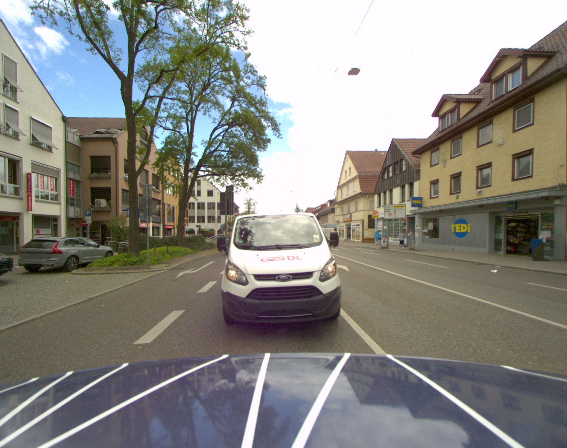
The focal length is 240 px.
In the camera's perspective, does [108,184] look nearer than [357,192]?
Yes

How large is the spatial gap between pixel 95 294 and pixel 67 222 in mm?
18839

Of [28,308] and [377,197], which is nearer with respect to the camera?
[28,308]

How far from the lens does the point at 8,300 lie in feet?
20.1

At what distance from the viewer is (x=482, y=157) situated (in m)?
16.4

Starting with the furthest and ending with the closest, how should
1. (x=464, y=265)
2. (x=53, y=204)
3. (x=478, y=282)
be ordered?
(x=53, y=204)
(x=464, y=265)
(x=478, y=282)

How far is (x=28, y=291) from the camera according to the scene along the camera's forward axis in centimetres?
713

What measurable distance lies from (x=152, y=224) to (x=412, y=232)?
3083 centimetres

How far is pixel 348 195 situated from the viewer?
41134 mm

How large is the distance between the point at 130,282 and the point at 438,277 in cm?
1100

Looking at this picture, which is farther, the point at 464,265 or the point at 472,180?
the point at 472,180

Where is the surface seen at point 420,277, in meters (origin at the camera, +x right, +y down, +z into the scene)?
(4.77, 1.89, 8.56)

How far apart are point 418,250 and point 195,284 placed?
63.0 feet

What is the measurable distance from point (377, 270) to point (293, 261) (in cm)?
742

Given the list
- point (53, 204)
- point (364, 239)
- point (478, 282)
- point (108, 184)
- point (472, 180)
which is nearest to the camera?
point (478, 282)

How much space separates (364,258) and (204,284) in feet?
32.3

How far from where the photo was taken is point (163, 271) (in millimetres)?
10522

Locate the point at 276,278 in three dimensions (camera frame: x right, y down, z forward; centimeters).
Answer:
(-10, 76, 324)

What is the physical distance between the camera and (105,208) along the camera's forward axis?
75.3ft

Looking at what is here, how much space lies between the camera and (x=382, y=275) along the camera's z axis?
344 inches

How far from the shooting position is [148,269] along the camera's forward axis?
33.6ft

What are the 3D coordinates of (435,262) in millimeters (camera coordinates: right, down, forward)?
(8103, 2090, 13204)

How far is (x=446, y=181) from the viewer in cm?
1941
